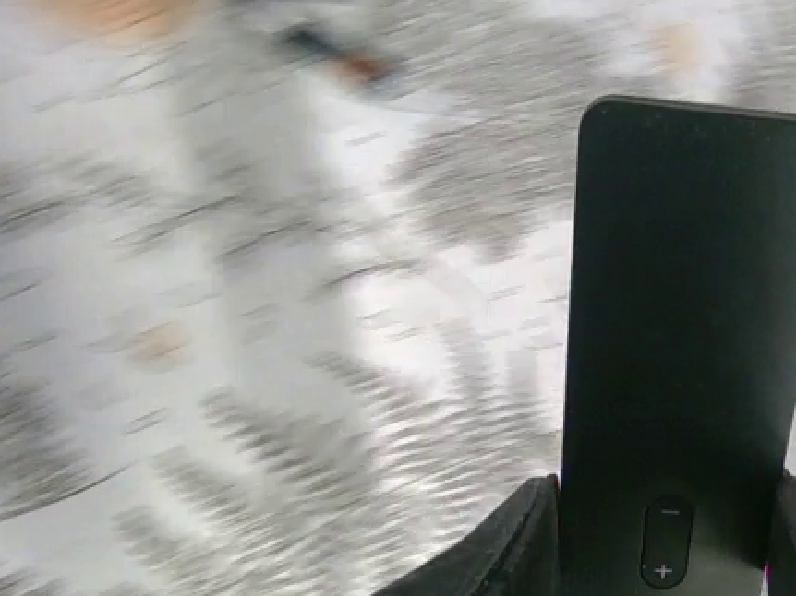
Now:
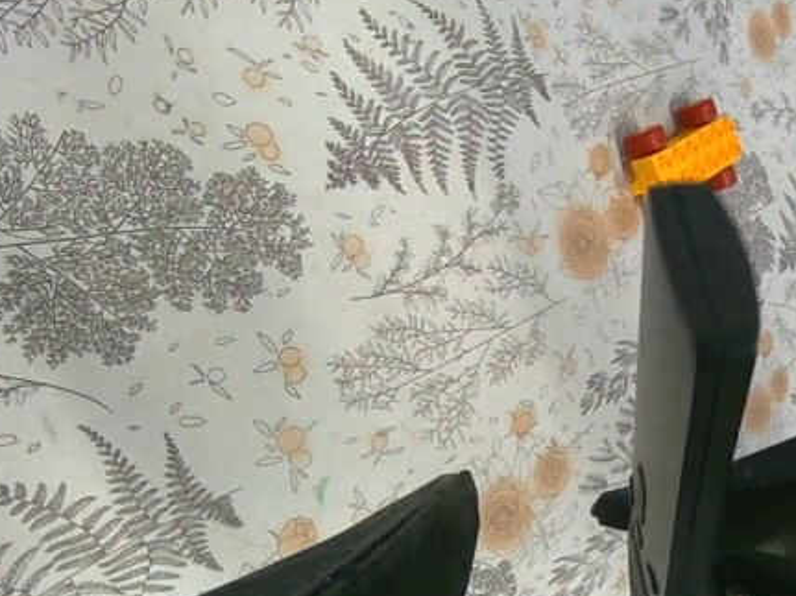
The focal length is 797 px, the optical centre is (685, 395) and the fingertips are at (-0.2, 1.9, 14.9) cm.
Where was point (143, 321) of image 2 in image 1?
[523, 221]
